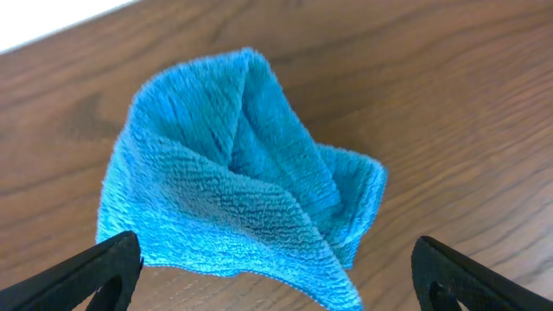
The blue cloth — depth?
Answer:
5.1 inches.
